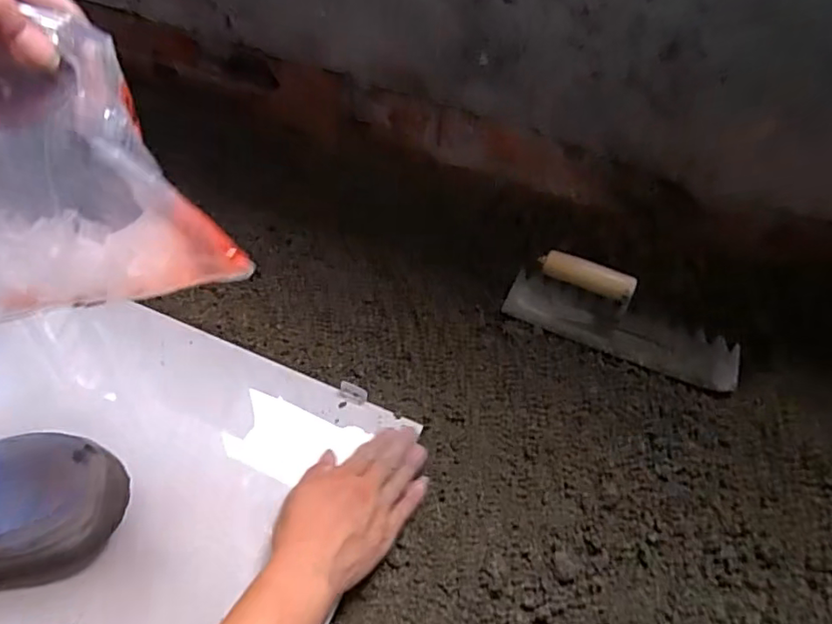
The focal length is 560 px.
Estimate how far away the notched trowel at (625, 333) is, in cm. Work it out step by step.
Opposite edges: (515, 276), (739, 359)
Actual span ≈ 28.0 cm
Span in pixels = √((739 - 515)² + (359 - 276)²) = 239 px
Distance from the camera = focal length · actual span / span in pixels = 560 · 28.0 / 239 = 65.6 cm
